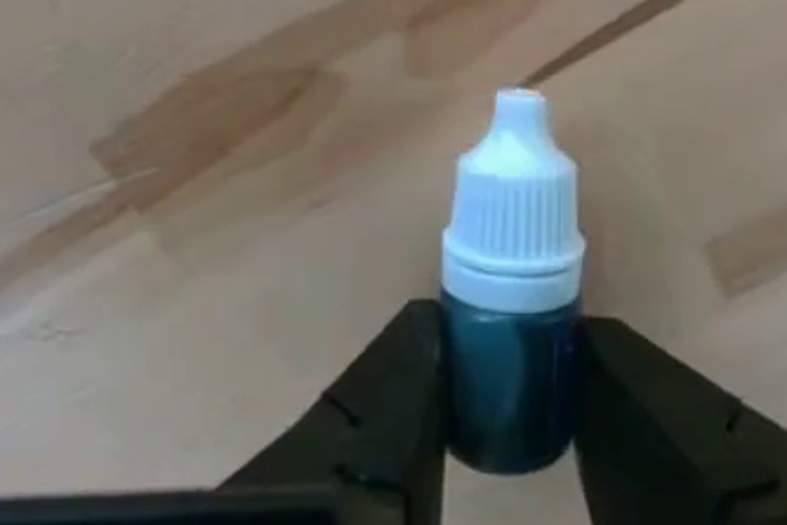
**Can the hand, opened 4.2 centimeters, get around the small bottle? Answer yes or no.**
Yes

**What size is the small bottle along its longest edge? Reply in plain English.**
Roughly 5 centimeters at its longest.

**What's the camera depth reading for the small bottle? Reply in plain English.**
The depth is 9 centimeters.

